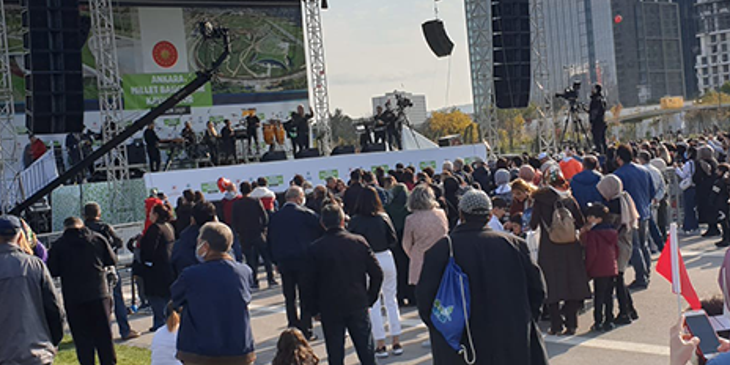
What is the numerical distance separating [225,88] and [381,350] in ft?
87.6

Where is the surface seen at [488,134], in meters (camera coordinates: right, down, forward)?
(4.14, -1.60, 32.90)

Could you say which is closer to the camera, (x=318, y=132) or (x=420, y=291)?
(x=420, y=291)

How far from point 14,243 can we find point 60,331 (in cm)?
67

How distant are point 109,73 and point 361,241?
18.9 meters

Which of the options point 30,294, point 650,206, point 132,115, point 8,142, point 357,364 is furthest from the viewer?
point 132,115

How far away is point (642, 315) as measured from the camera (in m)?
10.6

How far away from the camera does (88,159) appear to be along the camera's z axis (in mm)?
21433

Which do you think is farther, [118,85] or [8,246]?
[118,85]

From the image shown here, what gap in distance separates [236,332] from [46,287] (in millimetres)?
1491

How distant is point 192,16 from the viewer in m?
35.3

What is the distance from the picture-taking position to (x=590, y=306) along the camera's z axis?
1192 cm

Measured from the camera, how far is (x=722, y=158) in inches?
806

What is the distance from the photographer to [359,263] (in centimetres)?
768

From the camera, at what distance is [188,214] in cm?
1328

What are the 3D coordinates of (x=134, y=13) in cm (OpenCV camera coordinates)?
(-776, -570, 3398)

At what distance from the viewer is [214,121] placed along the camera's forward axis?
35021mm

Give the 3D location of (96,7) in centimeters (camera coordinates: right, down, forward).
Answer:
(-615, -402, 2317)

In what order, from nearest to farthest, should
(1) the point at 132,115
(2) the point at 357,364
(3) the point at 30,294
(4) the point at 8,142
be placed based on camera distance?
(3) the point at 30,294 → (2) the point at 357,364 → (4) the point at 8,142 → (1) the point at 132,115

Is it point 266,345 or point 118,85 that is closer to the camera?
point 266,345

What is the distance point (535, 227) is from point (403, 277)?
121 inches

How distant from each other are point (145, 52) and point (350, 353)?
25777mm

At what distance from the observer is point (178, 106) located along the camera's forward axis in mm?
33931
